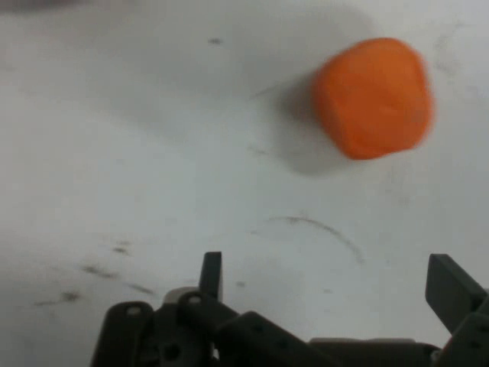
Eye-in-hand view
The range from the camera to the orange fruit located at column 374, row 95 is 24cm.
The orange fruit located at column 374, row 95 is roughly 6cm across.
